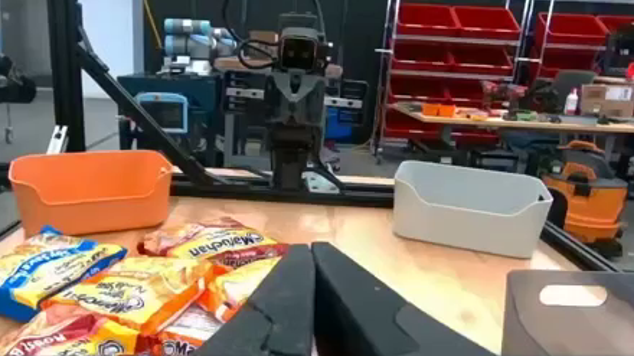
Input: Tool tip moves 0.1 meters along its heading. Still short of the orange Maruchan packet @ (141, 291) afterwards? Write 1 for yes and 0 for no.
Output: 1
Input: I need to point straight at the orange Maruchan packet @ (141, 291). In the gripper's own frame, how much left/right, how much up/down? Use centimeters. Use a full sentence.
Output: The in-plane displacement from the gripper axis to the orange Maruchan packet @ (141, 291) amounts to 11.0 centimeters to the left and 16.7 centimeters down.
